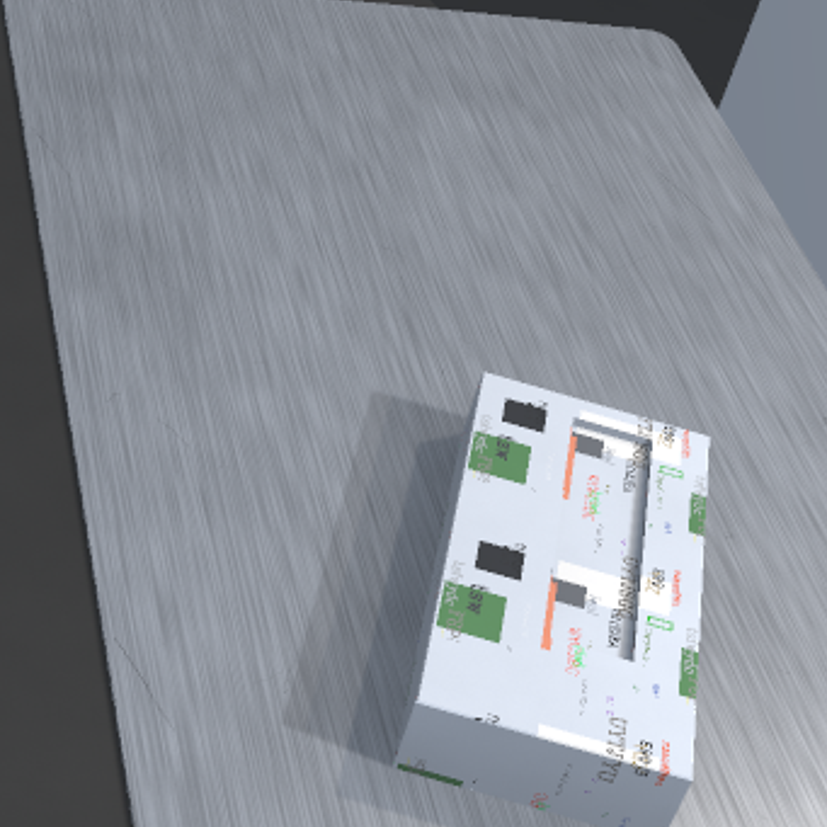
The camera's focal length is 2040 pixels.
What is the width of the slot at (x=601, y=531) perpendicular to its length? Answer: approx. 25 millimetres
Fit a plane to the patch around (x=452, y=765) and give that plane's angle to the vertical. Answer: approx. 0°
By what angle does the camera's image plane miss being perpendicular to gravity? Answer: approx. 52°
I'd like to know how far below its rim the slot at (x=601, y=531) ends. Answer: approx. 3 millimetres
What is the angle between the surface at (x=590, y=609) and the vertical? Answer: approx. 90°
